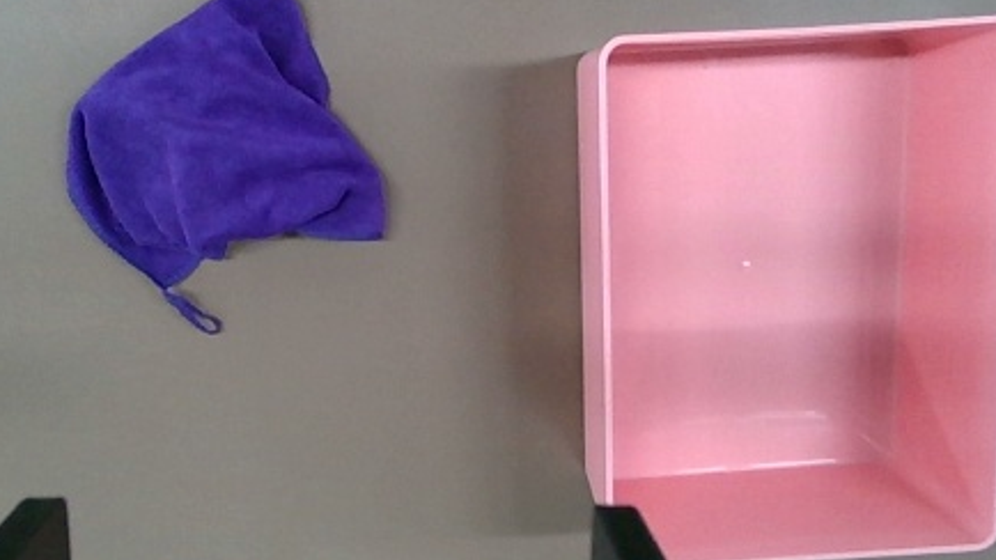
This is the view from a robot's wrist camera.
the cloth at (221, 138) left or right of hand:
left
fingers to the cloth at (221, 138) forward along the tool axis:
40.6 centimetres
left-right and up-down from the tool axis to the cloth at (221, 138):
9.7 centimetres left; 5.1 centimetres up
